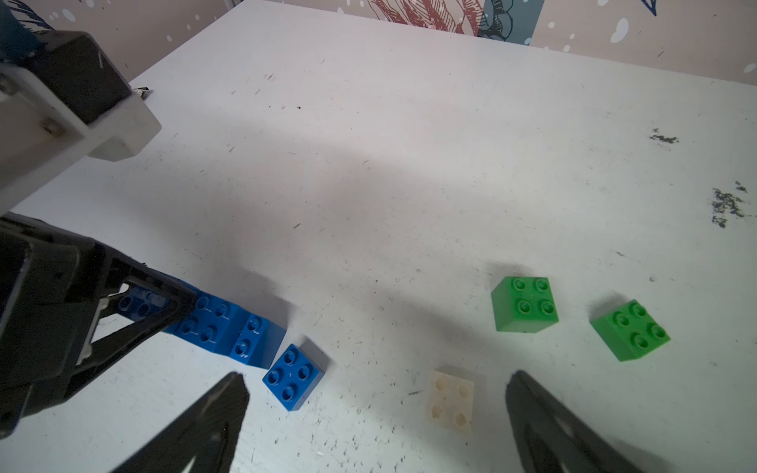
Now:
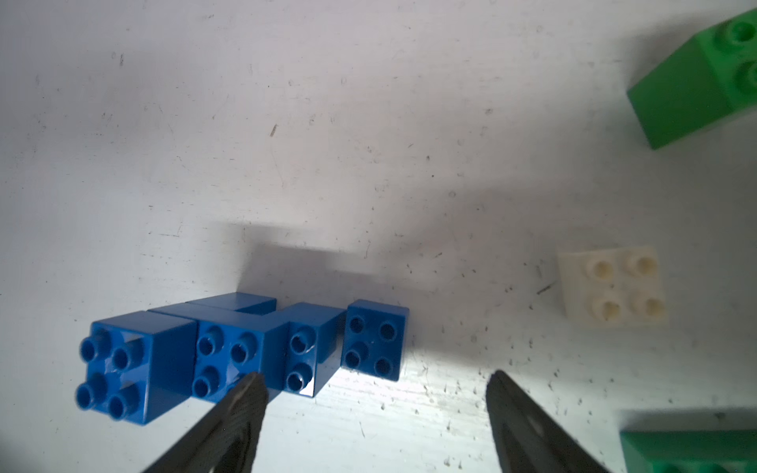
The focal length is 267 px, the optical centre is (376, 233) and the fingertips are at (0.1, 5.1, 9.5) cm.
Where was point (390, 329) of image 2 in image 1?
[305, 371]
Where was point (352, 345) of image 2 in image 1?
[277, 368]
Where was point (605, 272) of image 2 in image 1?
[441, 386]
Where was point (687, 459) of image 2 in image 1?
out of view
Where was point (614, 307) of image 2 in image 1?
[439, 410]
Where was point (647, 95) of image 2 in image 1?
[495, 298]
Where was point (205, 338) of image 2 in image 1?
[202, 298]
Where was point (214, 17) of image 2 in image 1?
[295, 155]
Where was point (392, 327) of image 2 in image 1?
[307, 371]
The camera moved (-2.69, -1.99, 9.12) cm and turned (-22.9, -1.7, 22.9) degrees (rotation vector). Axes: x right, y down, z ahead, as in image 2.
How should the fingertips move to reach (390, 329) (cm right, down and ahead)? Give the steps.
Same point in image 1: (305, 371)
Lens distortion: small
With the camera's turn undone = (305, 371) rotated by (22.9, 1.7, -22.9) degrees = (354, 268)
Disparity in y = 268 - 329 = -61 px
Pixels from centre = 268 - 233 = 35 px
Depth = (focal length · move down - pixels from centre · move ahead) / disparity = (267 · (-1.99) - 35 · 9.12) / (-61) = (-531.33 - 319.2) / (-61) = -850.53 / (-61) = 13.9 cm
Right of the camera ≈ 0.7 cm
Down from the camera ≈ 4.7 cm
Offset = (right, down, depth) - fingertips = (0.7, 4.7, 13.9) - (0.1, 5.1, 9.5) = (0.6, -0.4, 4.4) cm
Would the fingertips close on that exact spot? no
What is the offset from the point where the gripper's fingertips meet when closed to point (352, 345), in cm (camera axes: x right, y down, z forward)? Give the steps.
Same point in image 1: (277, 368)
Lens distortion: small
With the camera's turn undone = (277, 368) rotated by (22.9, 1.7, -22.9) degrees = (330, 275)
Disparity in y = 275 - 345 = -70 px
Pixels from centre = 275 - 233 = 42 px
Depth = (focal length · move down - pixels from centre · move ahead) / disparity = (267 · (-1.99) - 42 · 9.12) / (-70) = (-531.33 - 383.04) / (-70) = -914.37 / (-70) = 13.1 cm
Right of the camera ≈ -1.2 cm
Down from the camera ≈ 5.1 cm
Offset = (right, down, depth) - fingertips = (-1.2, 5.1, 13.1) - (0.1, 5.1, 9.5) = (-1.3, 0.0, 3.6) cm
Would the fingertips close on that exact spot? no
